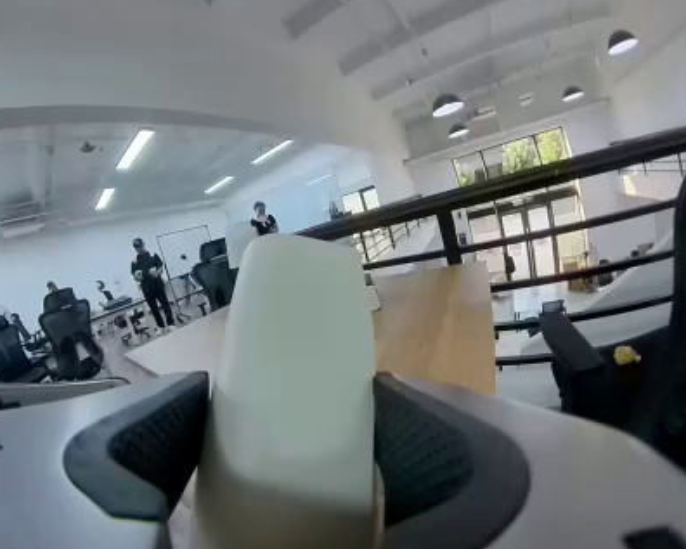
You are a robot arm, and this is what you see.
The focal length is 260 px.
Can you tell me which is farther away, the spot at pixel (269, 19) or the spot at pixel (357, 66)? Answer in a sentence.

Between the spot at pixel (269, 19) and the spot at pixel (357, 66), the object deeper in the scene is the spot at pixel (357, 66).

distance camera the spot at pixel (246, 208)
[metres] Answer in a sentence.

From the lens, the spot at pixel (246, 208) is about 5.46 m away.

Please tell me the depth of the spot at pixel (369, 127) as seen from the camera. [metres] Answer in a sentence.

Along the camera's viewing axis, the spot at pixel (369, 127) is 4.73 m out.

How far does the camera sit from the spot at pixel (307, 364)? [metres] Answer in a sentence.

The spot at pixel (307, 364) has a depth from the camera of 0.09 m.

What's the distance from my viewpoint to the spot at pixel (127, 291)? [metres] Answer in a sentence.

In camera coordinates, the spot at pixel (127, 291) has a depth of 4.25 m.

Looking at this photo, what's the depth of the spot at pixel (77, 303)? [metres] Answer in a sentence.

The z-distance from the camera to the spot at pixel (77, 303) is 1.64 m.

